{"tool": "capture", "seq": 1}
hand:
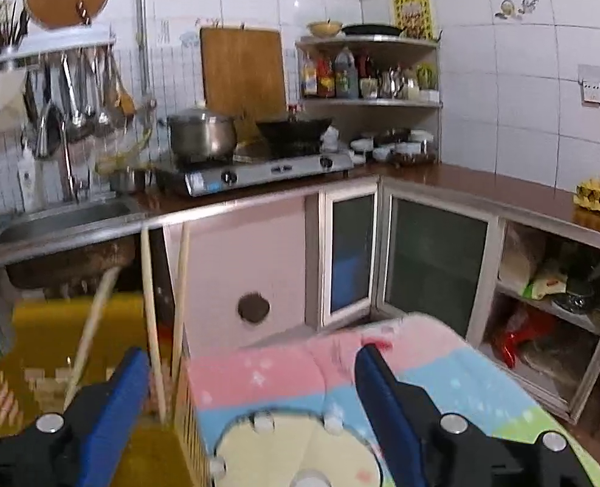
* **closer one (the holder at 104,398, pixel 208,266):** the holder at 104,398
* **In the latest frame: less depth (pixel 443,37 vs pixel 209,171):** pixel 209,171
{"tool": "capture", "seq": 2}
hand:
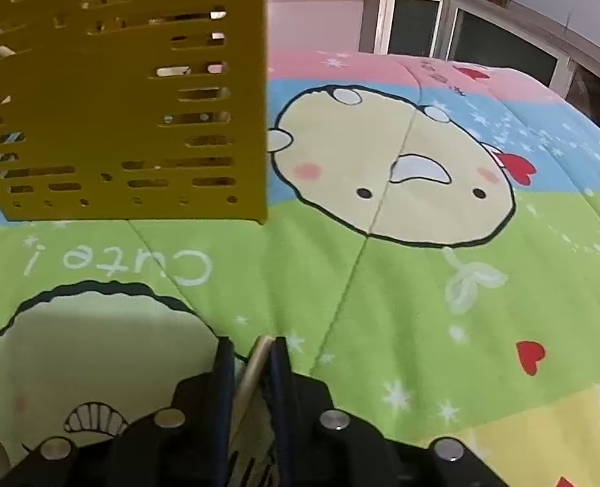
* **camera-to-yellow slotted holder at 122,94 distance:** 0.12 m
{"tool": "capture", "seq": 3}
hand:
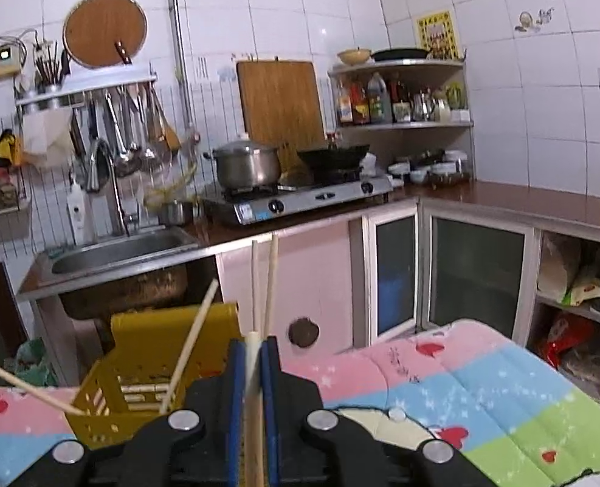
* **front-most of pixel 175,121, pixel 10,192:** pixel 10,192
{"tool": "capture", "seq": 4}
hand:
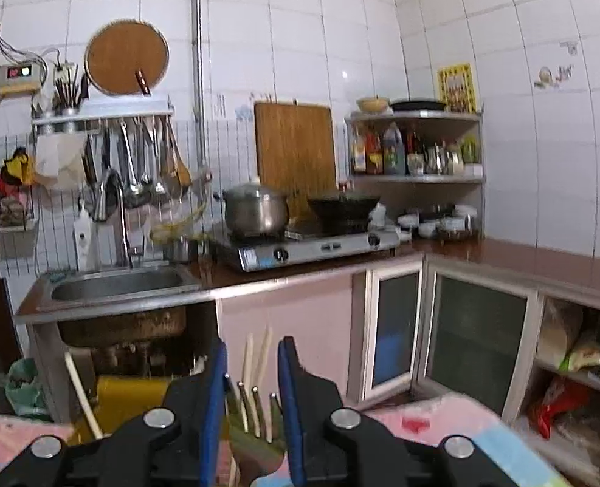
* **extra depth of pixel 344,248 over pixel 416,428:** 0.99 m
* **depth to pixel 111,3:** 1.26 m
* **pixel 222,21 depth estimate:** 1.54 m
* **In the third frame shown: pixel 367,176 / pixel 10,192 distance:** 1.40 m
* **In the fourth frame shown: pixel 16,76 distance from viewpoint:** 1.08 m
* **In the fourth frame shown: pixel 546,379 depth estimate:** 1.19 m
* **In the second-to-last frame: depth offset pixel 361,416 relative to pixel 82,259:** -0.75 m
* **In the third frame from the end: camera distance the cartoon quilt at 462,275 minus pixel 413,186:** -0.04 m
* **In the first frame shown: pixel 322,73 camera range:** 1.81 m
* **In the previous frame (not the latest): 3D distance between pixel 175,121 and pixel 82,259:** 0.73 m
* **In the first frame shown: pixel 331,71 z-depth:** 1.80 m
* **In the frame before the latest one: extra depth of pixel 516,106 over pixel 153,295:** 0.44 m
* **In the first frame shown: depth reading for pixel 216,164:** 1.24 m
